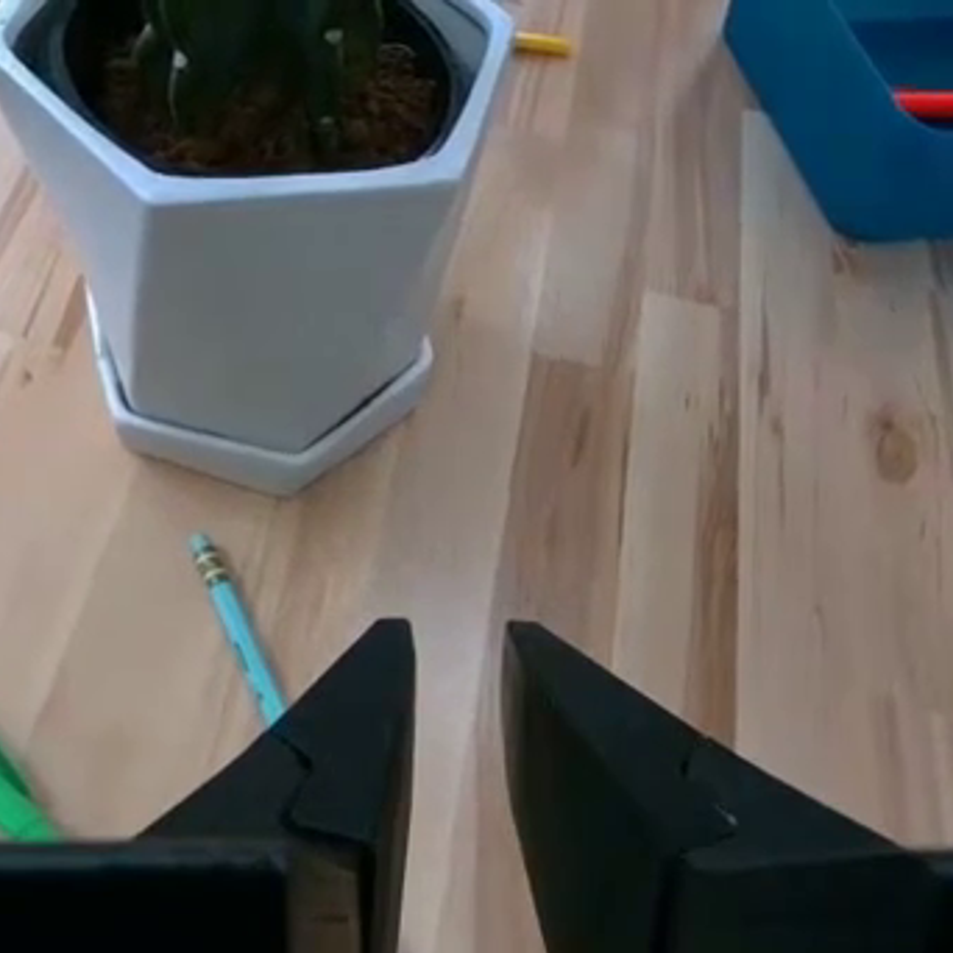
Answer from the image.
Query: If the teal pencil seen at (210,567) is moved to line up with the still gripper, must that move be to the right?
a: Yes
b: No
Result: a
Query: In the direction the gripper is pointing, would moving 300 millimetres leave the fingertips short of the teal pencil seen at (210,567)?
a: No
b: Yes
Result: a
